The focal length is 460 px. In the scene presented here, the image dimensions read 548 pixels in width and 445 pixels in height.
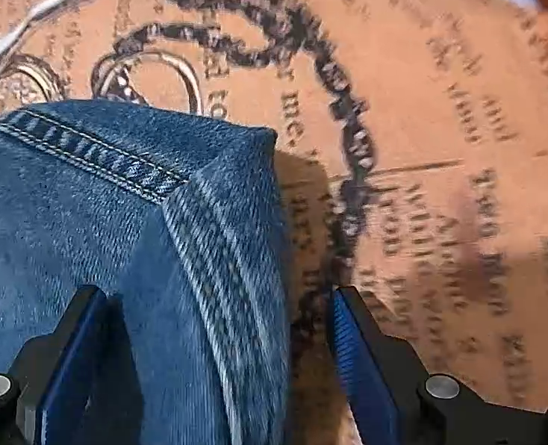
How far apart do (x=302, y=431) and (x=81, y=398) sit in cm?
6.1

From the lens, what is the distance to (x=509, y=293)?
122 millimetres

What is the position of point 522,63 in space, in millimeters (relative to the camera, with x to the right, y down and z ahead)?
(94, -55, 146)

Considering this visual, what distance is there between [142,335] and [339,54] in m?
0.104

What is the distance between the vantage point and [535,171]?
0.430 feet

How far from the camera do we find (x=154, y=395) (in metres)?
0.096

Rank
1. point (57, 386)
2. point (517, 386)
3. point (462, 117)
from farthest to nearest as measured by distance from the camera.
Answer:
point (462, 117) > point (517, 386) > point (57, 386)

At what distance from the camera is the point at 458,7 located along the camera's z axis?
15.8 cm

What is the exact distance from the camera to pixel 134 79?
14.1 cm

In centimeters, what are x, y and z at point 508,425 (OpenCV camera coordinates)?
(4.5, 3.9, 7.3)

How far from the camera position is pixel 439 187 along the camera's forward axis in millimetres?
131

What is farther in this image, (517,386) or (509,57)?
(509,57)

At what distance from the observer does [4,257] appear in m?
0.134

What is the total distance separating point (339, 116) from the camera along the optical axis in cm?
13.5

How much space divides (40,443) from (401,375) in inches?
2.64

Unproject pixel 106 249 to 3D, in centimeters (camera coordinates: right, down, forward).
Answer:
(-4.6, 0.8, 12.1)

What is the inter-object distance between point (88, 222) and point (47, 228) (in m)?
0.016

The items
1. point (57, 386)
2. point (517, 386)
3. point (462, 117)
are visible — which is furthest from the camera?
point (462, 117)

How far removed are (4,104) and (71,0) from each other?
5.3 cm

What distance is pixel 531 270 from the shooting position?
0.123m

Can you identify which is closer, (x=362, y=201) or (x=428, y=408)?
(x=428, y=408)

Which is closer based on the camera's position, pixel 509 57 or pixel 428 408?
pixel 428 408
